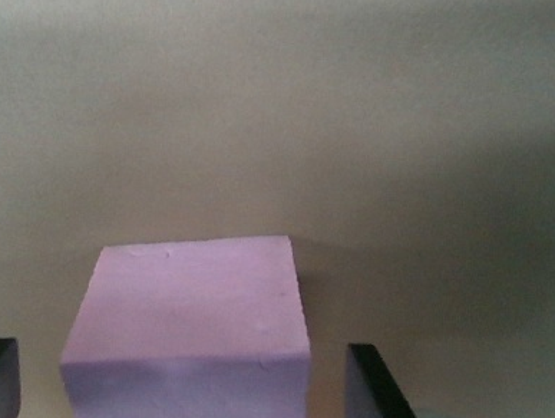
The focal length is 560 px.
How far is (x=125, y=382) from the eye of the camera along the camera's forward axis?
137 mm

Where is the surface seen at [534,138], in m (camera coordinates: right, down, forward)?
(0.081, -0.023, 0.184)

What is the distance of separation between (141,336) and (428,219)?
0.338ft

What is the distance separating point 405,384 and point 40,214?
0.148 metres

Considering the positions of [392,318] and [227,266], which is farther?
[392,318]

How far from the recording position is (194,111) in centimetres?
16.9

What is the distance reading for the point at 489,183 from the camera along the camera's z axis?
19.0 cm

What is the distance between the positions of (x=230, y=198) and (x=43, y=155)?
6.2 cm

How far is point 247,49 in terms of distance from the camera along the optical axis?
0.534 feet

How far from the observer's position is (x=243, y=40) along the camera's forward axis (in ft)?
0.529

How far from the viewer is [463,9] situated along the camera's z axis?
16.4 cm

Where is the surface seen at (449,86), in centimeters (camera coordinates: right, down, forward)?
(5.2, -3.8, 17.4)

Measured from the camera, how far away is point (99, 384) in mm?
137

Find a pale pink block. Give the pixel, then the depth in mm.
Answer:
(185, 371), 138 mm

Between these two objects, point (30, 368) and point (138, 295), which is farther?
point (30, 368)

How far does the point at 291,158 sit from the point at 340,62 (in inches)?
1.33

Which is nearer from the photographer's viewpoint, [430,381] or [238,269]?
[238,269]

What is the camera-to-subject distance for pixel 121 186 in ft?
0.582
